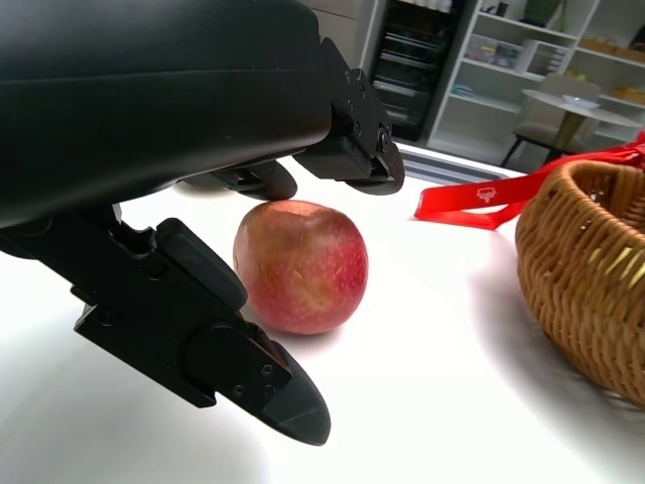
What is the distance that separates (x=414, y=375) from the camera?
19.1cm

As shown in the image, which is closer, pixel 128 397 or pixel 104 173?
pixel 104 173

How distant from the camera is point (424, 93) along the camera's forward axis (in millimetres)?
3600

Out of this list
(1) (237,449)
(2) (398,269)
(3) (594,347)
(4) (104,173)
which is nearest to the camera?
(4) (104,173)

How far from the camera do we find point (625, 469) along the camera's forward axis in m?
0.168

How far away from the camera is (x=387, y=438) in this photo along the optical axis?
0.161 meters

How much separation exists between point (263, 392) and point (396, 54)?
3.778 m

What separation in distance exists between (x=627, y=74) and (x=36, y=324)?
4554 millimetres

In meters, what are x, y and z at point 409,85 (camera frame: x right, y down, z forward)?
(0.731, -1.406, 3.566)

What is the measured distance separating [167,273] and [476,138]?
13.263ft

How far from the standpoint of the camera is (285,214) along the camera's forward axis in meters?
0.166

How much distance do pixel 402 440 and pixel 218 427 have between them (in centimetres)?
7.3

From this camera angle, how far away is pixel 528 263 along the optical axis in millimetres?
219

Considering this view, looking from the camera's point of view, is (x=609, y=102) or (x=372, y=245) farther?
(x=609, y=102)

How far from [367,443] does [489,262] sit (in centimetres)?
19.0

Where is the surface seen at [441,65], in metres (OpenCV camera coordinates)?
(0.999, -1.554, 3.483)

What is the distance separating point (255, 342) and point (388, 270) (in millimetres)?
175

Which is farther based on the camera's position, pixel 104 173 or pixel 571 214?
pixel 571 214

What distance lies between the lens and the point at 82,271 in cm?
7.6

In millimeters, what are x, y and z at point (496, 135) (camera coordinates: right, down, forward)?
(1572, -995, 3713)

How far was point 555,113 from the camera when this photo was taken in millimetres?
3058

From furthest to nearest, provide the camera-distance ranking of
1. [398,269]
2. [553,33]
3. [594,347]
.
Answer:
[553,33] > [398,269] > [594,347]

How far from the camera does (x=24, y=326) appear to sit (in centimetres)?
17.4
